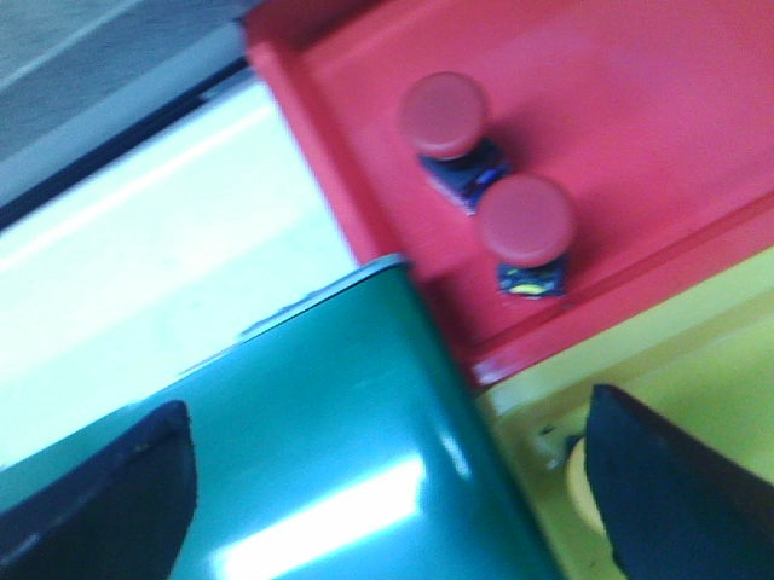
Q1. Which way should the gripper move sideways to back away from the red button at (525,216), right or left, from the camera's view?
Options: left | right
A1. left

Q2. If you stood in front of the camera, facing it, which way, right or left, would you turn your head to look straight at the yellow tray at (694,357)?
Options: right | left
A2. left

